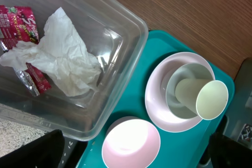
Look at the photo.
[request] the move, not forward, that aims the claw at the red wrapper at pixel [11, 23]? Answer in a sentence.
[reply] To line the gripper up with the red wrapper at pixel [11, 23], it should move 18.1 cm to the left and 5.6 cm up.
[request] Does the bowl at pixel [174, 100] sit on the left-hand side of the gripper in this picture? Write 1 for yes and 0 for no.
[reply] 0
[request] Robot, how far forward along the tool axis is the red wrapper at pixel [11, 23] from your fingertips? Answer in a sentence.
[reply] The forward offset of the red wrapper at pixel [11, 23] from the gripper's fingertips along the approach axis is 16.0 cm.
[request] So how far away from us is the bowl at pixel [174, 100] in this picture? Answer in a sentence.
[reply] From the viewpoint of this photo, the bowl at pixel [174, 100] is 35.2 cm away.
